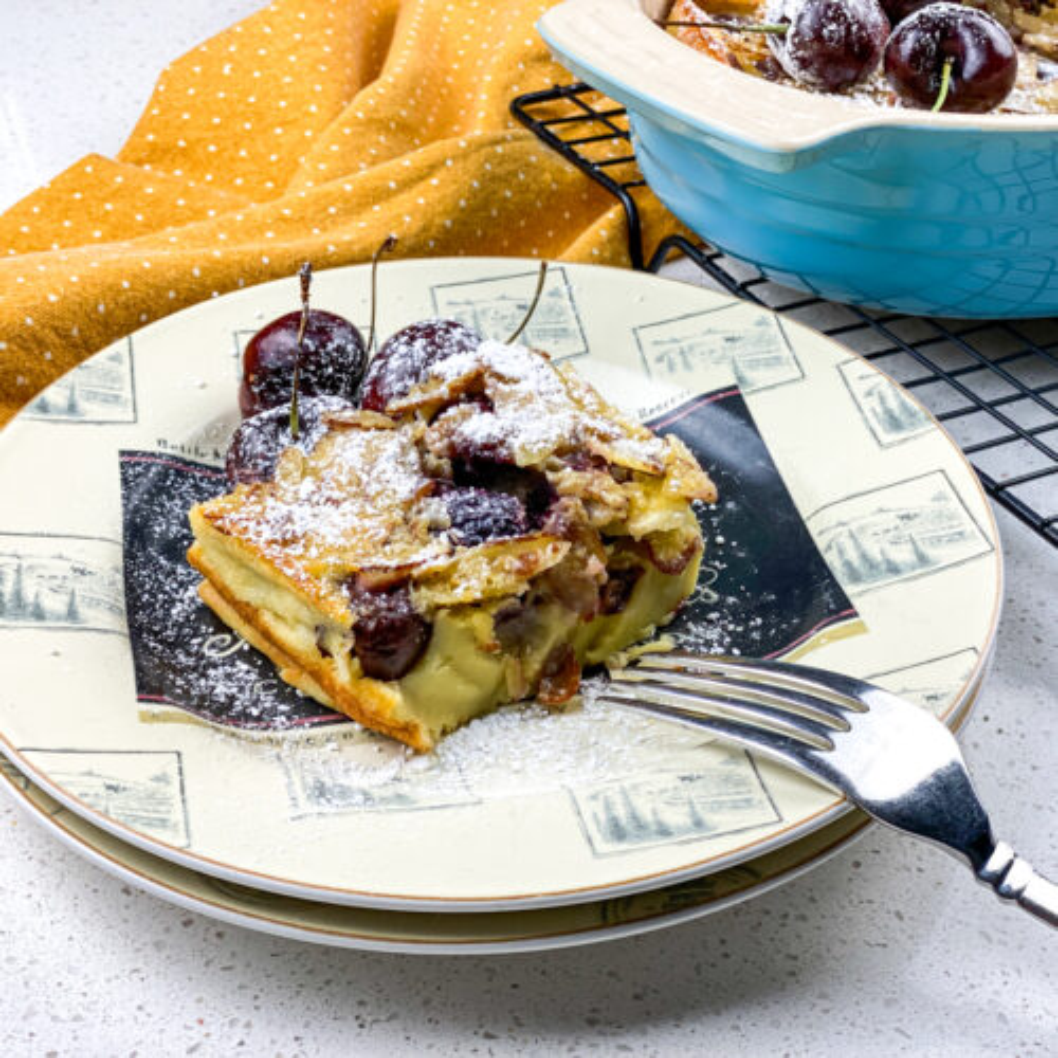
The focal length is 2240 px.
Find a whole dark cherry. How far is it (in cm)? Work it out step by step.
Position in the image: (316, 360)
Opposite edges: (242, 381), (362, 341)
Size in pixels = √((362 − 242)² + (381 − 341)²) = 126 px
Physical size ≈ 2.8 cm
Distance = focal length × physical size ÷ size in pixels = 2240 × 2.8 ÷ 126 = 49.8 cm
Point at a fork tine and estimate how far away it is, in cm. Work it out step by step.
Position in the image: (733, 709)
Opposite edges: (612, 684), (830, 733)
Size in pixels = √((830 − 612)² + (733 − 684)²) = 223 px
Physical size ≈ 4.0 cm
Distance = focal length × physical size ÷ size in pixels = 2240 × 4.0 ÷ 223 = 40.2 cm
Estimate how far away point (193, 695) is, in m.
0.431
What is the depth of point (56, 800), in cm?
39.6
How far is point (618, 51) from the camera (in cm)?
48.7
